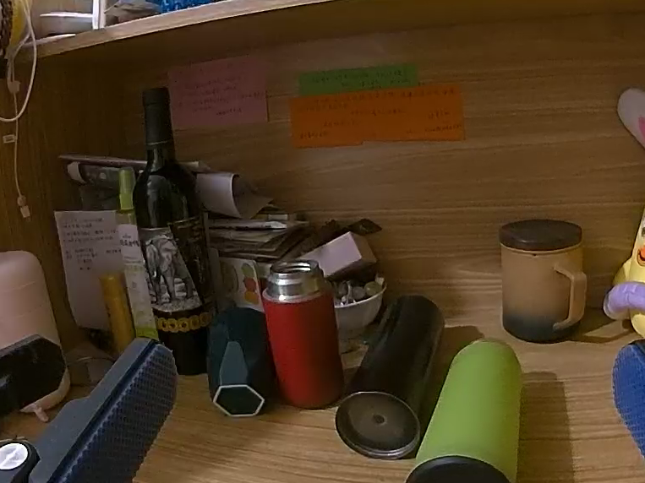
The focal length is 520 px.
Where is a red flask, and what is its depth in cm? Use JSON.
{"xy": [303, 333], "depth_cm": 41.9}
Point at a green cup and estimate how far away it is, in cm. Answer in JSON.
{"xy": [472, 437], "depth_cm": 28.4}
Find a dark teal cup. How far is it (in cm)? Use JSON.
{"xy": [235, 370], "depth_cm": 41.5}
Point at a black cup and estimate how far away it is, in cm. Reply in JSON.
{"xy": [394, 384], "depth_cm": 36.9}
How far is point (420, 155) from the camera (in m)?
0.60
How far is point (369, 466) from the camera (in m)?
0.35
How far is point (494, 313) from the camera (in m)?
0.60
